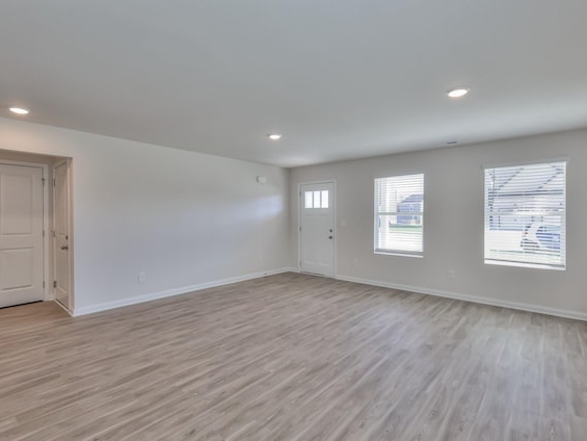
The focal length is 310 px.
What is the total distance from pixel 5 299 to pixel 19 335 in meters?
1.53

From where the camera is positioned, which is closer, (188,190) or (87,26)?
(87,26)

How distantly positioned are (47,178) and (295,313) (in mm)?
4389

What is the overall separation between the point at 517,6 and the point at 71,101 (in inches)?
141

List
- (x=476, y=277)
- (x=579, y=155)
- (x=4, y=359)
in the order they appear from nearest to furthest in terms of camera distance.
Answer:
(x=4, y=359), (x=579, y=155), (x=476, y=277)

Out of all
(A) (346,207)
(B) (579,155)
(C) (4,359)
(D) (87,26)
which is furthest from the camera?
(A) (346,207)

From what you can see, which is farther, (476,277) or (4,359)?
(476,277)

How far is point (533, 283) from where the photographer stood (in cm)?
442

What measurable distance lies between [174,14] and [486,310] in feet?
16.4

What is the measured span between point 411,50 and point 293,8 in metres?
0.91

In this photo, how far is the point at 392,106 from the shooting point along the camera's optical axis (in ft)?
10.4

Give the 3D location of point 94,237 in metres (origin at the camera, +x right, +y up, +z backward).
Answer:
(-2.77, -0.24, -4.16)

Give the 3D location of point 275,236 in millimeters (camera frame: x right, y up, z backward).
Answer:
(-411, -366, -6950)

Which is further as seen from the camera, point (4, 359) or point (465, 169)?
point (465, 169)

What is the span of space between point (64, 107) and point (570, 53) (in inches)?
171

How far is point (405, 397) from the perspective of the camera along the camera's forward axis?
2.33 m

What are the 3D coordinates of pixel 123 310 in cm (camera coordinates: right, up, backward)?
(-240, -126, -422)

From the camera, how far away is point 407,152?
546 centimetres

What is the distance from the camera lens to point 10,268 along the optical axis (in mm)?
4375

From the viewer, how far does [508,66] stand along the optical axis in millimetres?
2343

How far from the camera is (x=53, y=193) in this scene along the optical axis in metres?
4.72

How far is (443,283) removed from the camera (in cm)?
517

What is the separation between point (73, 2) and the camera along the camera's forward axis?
1560 millimetres
